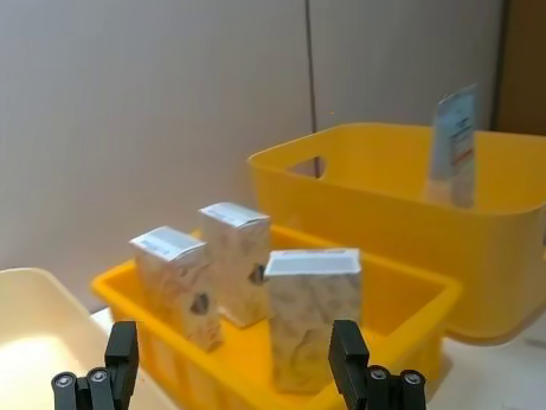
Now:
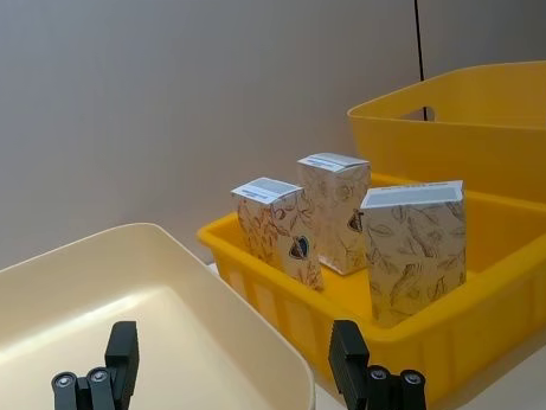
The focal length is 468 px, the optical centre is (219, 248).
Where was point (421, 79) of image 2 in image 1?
[314, 131]
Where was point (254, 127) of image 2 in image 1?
[154, 169]
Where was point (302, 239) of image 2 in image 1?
[203, 295]
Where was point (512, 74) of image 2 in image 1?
[392, 135]
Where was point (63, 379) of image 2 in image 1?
on the gripper
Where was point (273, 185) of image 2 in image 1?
[173, 237]
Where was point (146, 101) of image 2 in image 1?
[38, 137]
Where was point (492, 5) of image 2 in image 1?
[375, 69]
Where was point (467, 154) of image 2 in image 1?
[359, 215]
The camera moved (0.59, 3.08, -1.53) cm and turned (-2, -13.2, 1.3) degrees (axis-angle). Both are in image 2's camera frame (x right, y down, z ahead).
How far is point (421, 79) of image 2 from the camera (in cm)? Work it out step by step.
Same point in image 1: (314, 131)
Lens distortion: small
Without the rotation = (314, 131) rotated by (2, 13.2, -1.3) degrees = (432, 100)
Shift in y = 100 - 79 = 21 px
Pixels from centre = 100 - 248 = -148 px
Depth = (focal length * move down - pixels from centre * move ahead) / shift = (468 * 3.08 - (-148) * (-1.53)) / 21 = (1441.44 - 226.44) / 21 = 1215 / 21 = 57.9 cm
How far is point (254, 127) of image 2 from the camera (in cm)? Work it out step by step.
Same point in image 1: (154, 169)
Lens distortion: small
Without the rotation = (154, 169) rotated by (2, 13.2, -1.3) degrees = (260, 153)
Shift in y = 153 - 127 = 26 px
Pixels from centre = 153 - 248 = -95 px
Depth = (focal length * move down - pixels from centre * move ahead) / shift = (468 * 3.08 - (-95) * (-1.53)) / 26 = (1441.44 - 145.35) / 26 = 1296.09 / 26 = 49.8 cm
